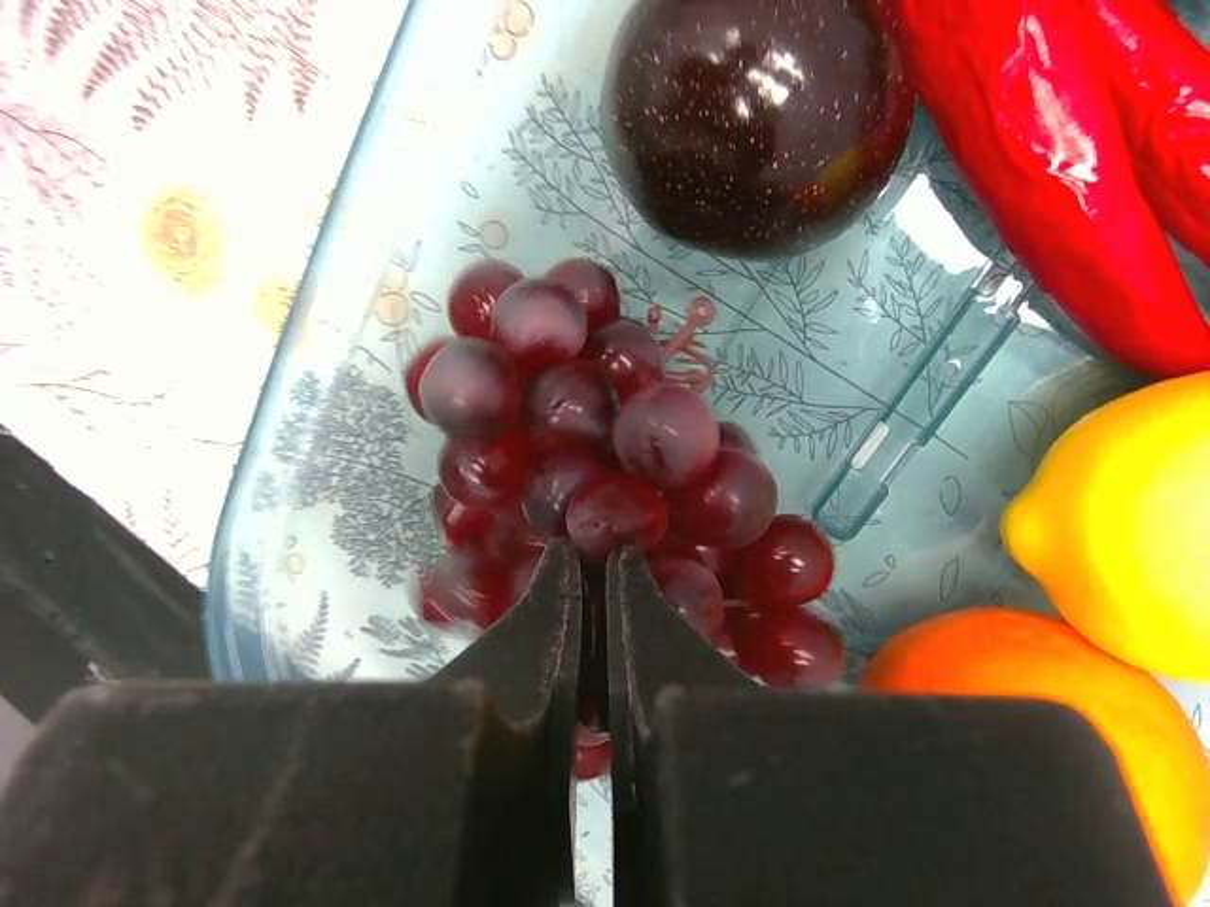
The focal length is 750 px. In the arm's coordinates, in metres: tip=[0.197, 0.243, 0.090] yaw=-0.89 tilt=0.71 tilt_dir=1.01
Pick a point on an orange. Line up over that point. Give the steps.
Orange: at (980, 650)
Going straight down, the gripper lands at: (672, 475)
Offset right in the image ≈ 0.079 m
Offset up in the image ≈ -0.028 m
Image right, in the arm's axes = (cos(yaw), sin(yaw)) = (cos(-0.89), sin(-0.89)) = (0.629, -0.777)
Image up, in the arm's axes = (-sin(yaw), cos(yaw)) = (0.777, 0.629)
Move = offset right · image right + offset up · image up = 0.079 · (0.629, -0.777) + (-0.028) · (0.777, 0.629) = (0.028, -0.079) m
Goal = tip + move = (0.197, 0.243) + (0.028, -0.079) = (0.225, 0.164) m
Length of the move = √(0.028² + (-0.079)²) = 0.084 m
Already lined up (within 0.02 m)? 0.084 ≥ 0.02, so no
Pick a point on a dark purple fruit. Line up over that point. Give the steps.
Dark purple fruit: at (759, 114)
Going straight down, the gripper lands at: (672, 475)
Offset right in the image ≈ 0.027 m
Offset up in the image ≈ 0.085 m
Image right, in the arm's axes = (cos(yaw), sin(yaw)) = (cos(-0.89), sin(-0.89)) = (0.629, -0.777)
Image up, in the arm's axes = (-sin(yaw), cos(yaw)) = (0.777, 0.629)
Move = offset right · image right + offset up · image up = 0.027 · (0.629, -0.777) + 0.085 · (0.777, 0.629) = (0.083, 0.032) m
Goal = tip + move = (0.197, 0.243) + (0.083, 0.032) = (0.280, 0.275) m
Length of the move = √(0.083² + 0.032²) = 0.089 m
Already lined up (within 0.02 m)? 0.089 ≥ 0.02, so no
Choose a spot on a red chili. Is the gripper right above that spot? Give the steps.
Red chili: at (1010, 74)
Going straight down, the gripper lands at: (672, 475)
Offset right in the image ≈ 0.073 m
Offset up in the image ≈ 0.094 m
Image right, in the arm's axes = (cos(yaw), sin(yaw)) = (cos(-0.89), sin(-0.89)) = (0.629, -0.777)
Image up, in the arm's axes = (-sin(yaw), cos(yaw)) = (0.777, 0.629)
Move = offset right · image right + offset up · image up = 0.073 · (0.629, -0.777) + 0.094 · (0.777, 0.629) = (0.119, 0.002) m
Goal = tip + move = (0.197, 0.243) + (0.119, 0.002) = (0.316, 0.245) m
Length of the move = √(0.119² + 0.002²) = 0.119 m
Lined up (within 0.02 m)? 0.119 ≥ 0.02, so no
